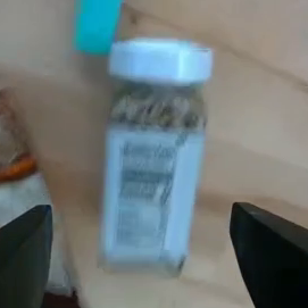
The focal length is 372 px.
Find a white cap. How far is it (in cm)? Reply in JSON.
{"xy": [160, 63], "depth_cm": 14.3}
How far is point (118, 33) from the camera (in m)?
0.181
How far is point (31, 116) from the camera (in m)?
0.199
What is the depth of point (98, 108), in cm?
19.5
